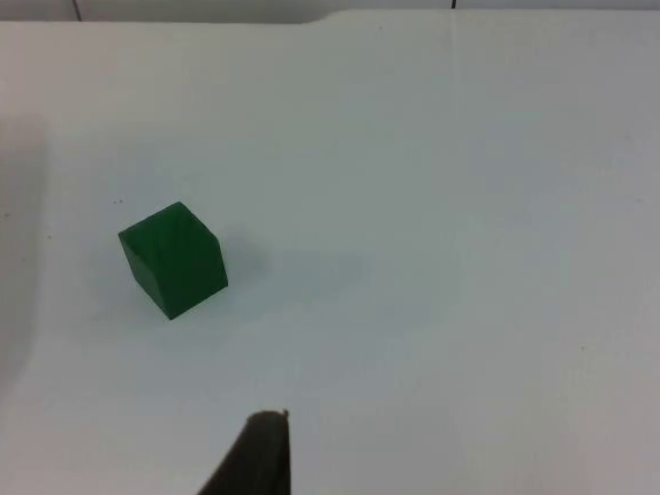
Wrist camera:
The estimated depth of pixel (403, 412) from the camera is 0.43 m.
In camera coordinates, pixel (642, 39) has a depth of 0.70 m.
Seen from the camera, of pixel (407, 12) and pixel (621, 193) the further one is pixel (407, 12).
